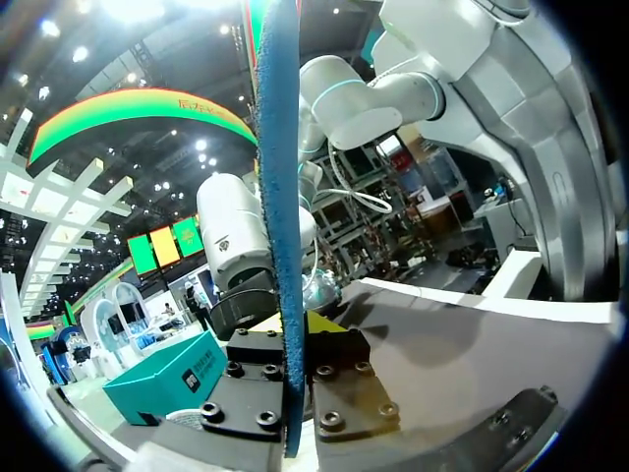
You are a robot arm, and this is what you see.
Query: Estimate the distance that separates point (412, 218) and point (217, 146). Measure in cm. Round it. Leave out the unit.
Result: 543
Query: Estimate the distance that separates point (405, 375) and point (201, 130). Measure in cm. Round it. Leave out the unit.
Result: 587
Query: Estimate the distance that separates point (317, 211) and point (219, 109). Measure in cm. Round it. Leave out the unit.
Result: 407
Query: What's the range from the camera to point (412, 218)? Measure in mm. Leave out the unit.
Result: 2653
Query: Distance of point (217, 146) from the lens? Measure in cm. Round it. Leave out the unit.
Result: 532
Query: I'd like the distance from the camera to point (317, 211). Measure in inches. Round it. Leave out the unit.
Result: 95
